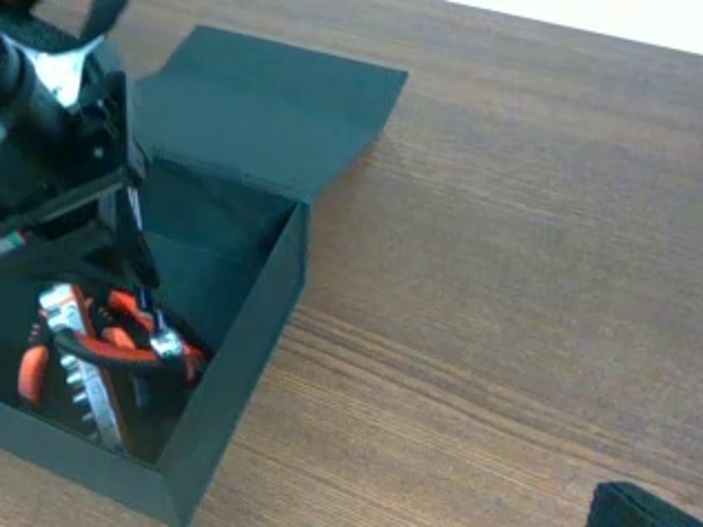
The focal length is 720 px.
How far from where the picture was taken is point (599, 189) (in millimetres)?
560

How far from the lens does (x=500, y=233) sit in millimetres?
527

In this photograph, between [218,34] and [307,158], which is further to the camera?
[218,34]

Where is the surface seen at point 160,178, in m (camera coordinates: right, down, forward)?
(-0.122, -0.055, 0.448)

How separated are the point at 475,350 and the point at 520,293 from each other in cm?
5.7

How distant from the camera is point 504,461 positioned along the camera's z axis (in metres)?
0.420

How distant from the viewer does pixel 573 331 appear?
18.85 inches

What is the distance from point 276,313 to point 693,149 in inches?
14.30

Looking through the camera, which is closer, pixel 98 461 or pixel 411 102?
pixel 98 461

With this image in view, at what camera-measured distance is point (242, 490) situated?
15.52 inches

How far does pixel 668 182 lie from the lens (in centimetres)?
56.9

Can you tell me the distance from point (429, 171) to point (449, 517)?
10.30 inches

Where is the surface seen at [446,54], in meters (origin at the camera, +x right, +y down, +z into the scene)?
(0.081, -0.184, 0.651)

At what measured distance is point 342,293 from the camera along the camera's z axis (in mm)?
482

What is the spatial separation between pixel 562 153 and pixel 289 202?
0.255m

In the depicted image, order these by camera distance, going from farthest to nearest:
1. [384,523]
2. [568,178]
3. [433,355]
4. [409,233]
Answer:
[568,178] → [409,233] → [433,355] → [384,523]

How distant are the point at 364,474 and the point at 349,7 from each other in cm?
46.0

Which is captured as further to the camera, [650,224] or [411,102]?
[411,102]

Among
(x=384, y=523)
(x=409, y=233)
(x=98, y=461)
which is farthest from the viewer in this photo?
(x=409, y=233)

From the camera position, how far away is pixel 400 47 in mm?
655

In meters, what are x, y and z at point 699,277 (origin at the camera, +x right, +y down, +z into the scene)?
(0.226, 0.009, 0.515)

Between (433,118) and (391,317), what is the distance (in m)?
0.200

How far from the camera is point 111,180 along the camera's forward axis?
27.2 cm
